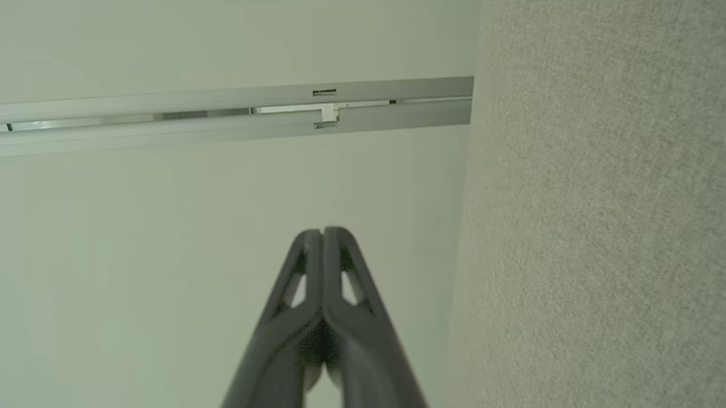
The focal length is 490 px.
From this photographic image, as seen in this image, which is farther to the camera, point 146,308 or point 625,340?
point 146,308

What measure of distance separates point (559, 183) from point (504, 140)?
7.1 cm

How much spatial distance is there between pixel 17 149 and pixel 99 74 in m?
0.163

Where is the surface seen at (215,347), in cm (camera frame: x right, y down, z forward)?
(-25.5, 25.1, 83.0)

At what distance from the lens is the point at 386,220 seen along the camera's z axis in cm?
77.0

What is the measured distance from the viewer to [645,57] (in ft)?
0.620

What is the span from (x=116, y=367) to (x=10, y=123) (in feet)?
1.474

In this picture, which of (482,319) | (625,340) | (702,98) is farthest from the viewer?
(482,319)

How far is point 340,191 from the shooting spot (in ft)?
2.424

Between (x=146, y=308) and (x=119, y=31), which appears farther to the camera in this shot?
(x=146, y=308)

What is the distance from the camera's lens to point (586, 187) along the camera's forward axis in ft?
0.747

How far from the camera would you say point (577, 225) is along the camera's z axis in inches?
9.32

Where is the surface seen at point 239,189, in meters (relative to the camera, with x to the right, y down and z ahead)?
(-0.183, -0.022, 0.715)

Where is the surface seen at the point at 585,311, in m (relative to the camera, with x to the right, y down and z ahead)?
(0.100, 0.049, 0.234)

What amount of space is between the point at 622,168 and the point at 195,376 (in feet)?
2.715

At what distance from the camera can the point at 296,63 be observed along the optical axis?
65.3 centimetres

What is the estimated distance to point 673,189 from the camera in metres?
0.179

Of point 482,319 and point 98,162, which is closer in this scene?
point 482,319

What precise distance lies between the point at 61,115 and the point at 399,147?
0.477 m

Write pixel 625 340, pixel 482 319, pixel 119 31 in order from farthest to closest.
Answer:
1. pixel 119 31
2. pixel 482 319
3. pixel 625 340

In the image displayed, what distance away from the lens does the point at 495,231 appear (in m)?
0.329

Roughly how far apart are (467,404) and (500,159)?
0.206 meters

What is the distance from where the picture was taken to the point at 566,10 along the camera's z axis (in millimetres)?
241
